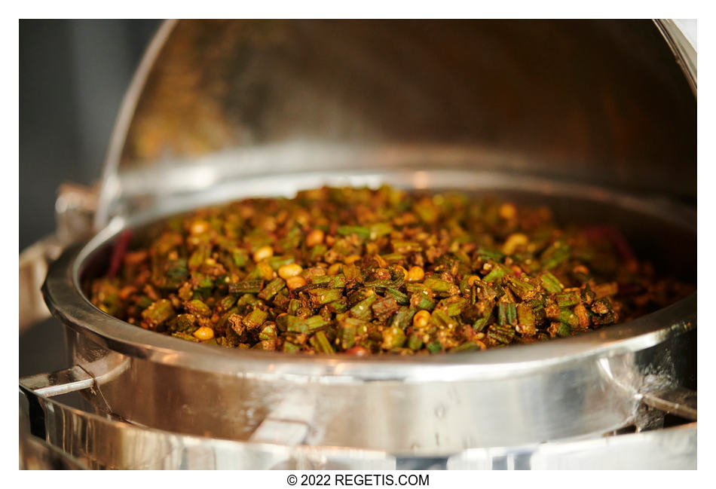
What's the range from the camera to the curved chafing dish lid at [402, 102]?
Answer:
Maybe 0.642 m.
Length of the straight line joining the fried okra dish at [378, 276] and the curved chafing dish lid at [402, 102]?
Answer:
My estimate is 0.247 m.
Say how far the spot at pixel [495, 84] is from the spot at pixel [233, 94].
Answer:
Straight line: 0.185 m.
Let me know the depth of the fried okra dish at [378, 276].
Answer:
I'd say 0.427 m.
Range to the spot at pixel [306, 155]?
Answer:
That's 0.662 m.
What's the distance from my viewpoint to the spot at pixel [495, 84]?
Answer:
Roughly 0.614 m.
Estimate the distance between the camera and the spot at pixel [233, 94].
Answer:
The spot at pixel [233, 94] sits about 0.625 m away.
